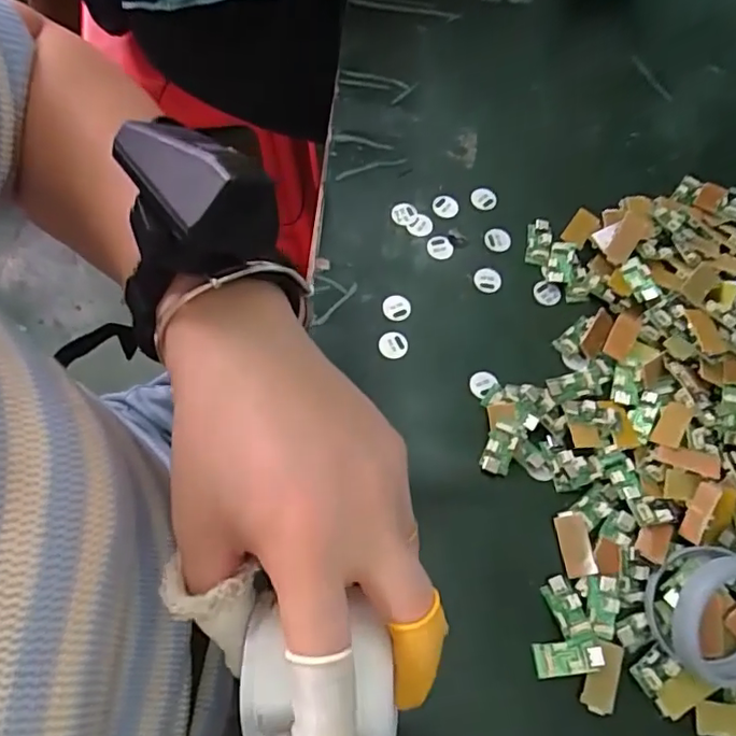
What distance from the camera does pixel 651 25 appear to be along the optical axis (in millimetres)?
531

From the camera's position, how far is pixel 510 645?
30.2 centimetres

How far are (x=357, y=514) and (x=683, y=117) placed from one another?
442 millimetres

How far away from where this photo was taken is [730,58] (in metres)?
0.512

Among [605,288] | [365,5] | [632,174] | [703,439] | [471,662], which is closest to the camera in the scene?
[471,662]

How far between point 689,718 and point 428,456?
177 millimetres

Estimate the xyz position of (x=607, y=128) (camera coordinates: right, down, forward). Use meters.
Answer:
(0.184, -0.184, 0.464)

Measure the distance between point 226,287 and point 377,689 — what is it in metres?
0.152

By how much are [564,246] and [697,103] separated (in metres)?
0.201

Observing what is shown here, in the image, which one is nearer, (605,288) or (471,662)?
(471,662)

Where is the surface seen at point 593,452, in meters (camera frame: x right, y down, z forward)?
(0.126, 0.047, 0.337)

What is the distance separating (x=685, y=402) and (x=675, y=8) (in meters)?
0.397

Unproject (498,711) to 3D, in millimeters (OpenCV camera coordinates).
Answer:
(63, 166, 292)

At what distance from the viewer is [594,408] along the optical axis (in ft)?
1.146

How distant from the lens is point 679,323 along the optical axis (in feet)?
1.196

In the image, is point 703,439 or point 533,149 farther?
point 533,149

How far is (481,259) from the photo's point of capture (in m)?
0.399

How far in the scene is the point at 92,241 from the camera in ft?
0.934

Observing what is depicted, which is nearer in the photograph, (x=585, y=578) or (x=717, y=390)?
(x=585, y=578)

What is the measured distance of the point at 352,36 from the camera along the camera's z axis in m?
0.478

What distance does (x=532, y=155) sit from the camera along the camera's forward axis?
1.452 ft

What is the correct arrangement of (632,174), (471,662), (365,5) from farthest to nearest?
(365,5)
(632,174)
(471,662)

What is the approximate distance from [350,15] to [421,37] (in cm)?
6.0
